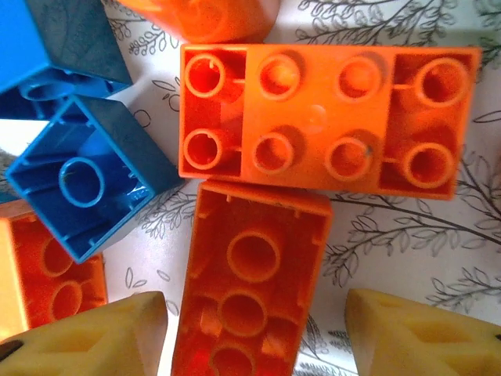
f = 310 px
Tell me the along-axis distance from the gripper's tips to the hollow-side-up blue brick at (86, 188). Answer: ~0.007 m
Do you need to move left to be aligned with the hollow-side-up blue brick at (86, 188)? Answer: yes
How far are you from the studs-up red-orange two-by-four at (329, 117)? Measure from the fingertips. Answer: ~0.060 m
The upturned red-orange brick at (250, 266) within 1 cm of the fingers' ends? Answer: no
